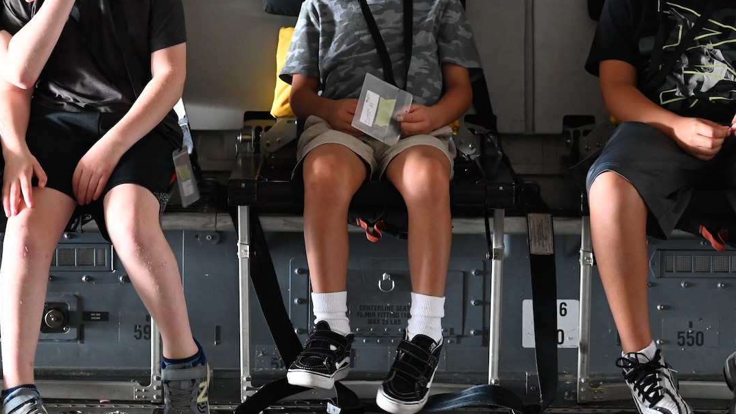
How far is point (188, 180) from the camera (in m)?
2.81
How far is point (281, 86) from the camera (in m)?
3.34
